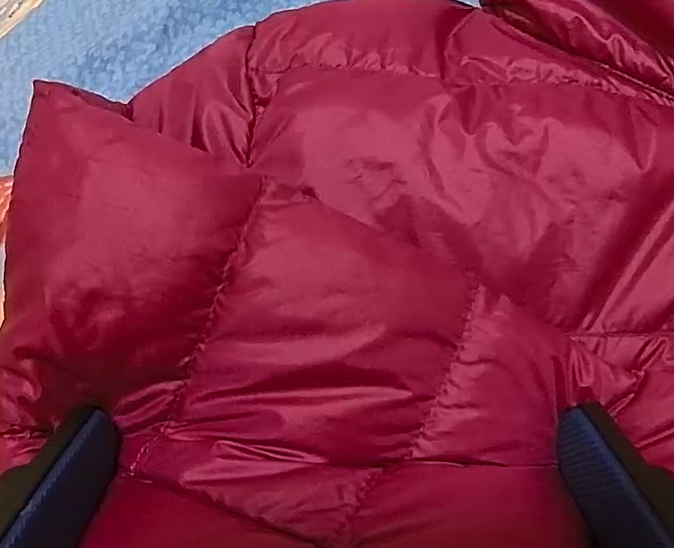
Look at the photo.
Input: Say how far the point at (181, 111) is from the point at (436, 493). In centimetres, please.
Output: About 10.3 cm
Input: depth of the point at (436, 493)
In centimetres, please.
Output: About 9.3 cm
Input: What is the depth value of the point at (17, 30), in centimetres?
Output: About 24.4 cm
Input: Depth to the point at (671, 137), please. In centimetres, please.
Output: About 11.1 cm
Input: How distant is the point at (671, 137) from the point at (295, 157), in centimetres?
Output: About 8.8 cm
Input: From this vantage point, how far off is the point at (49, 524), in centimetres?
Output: About 7.4 cm
